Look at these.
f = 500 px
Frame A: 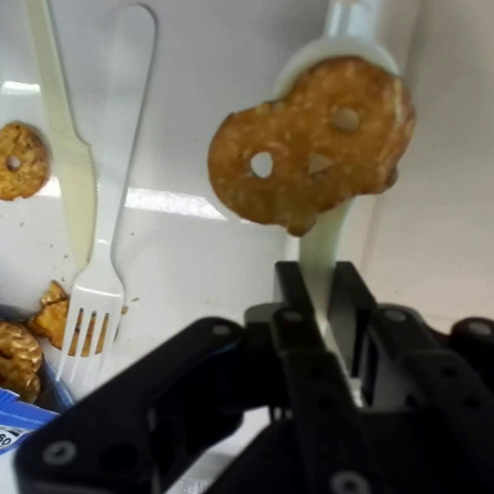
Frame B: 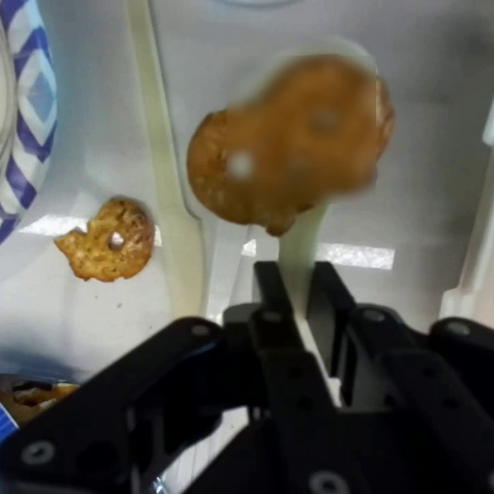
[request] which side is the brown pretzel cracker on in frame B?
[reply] left
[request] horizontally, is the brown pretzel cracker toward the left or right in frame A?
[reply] right
